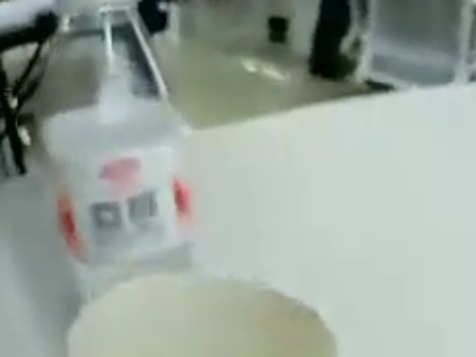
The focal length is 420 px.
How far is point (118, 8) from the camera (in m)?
0.13
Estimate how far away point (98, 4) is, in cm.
12.5
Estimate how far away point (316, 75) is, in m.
3.22
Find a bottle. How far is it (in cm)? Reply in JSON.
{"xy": [110, 130], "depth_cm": 13.9}
